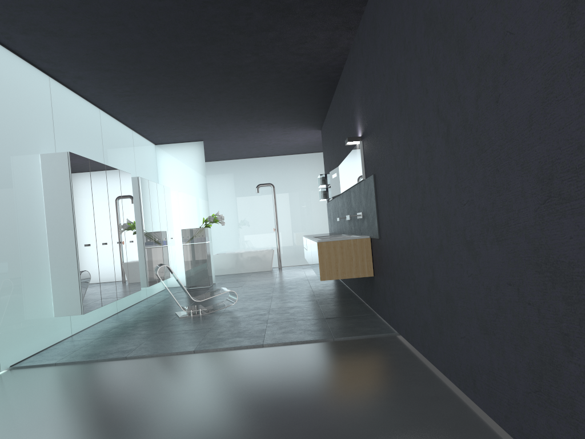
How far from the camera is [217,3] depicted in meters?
5.51

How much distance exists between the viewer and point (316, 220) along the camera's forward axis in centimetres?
1721

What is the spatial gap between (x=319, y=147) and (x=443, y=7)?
42.6ft

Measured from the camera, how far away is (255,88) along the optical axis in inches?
352

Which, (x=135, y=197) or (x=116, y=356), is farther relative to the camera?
(x=135, y=197)

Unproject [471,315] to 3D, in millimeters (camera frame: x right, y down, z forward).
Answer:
(1169, 556, 3307)

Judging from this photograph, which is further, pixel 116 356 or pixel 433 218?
pixel 116 356

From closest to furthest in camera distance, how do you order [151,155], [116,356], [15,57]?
[116,356]
[15,57]
[151,155]

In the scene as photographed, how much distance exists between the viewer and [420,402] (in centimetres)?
356

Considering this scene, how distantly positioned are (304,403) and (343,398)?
0.95 ft

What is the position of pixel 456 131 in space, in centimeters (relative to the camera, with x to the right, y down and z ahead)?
(106, -65, 330)

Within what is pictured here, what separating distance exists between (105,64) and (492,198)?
6.07 m

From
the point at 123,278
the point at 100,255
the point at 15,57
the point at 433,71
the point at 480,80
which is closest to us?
the point at 480,80

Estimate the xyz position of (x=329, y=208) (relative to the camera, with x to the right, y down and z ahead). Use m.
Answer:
(0.92, -0.56, 12.70)

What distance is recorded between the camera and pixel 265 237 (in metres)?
17.2

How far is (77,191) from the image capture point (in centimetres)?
700

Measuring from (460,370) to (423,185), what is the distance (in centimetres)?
149

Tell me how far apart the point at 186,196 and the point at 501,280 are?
11.3 metres

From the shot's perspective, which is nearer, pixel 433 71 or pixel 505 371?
pixel 505 371

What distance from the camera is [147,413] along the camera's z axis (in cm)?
382

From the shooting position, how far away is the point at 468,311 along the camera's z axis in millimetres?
3365

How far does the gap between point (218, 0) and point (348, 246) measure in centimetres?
344

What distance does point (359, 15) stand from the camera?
6.15 m
